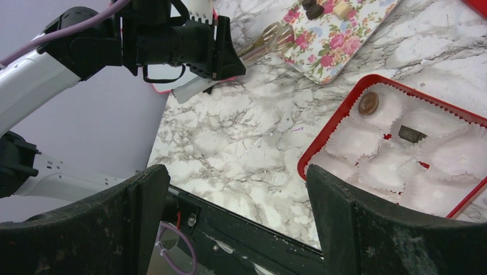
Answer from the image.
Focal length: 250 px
Swinging the camera left or right: which one points it more away from the brown round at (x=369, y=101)?
[A] left
[B] right
A
Rotating the image by a half turn, which half holds the brown round, right or left?
[A] right
[B] left
B
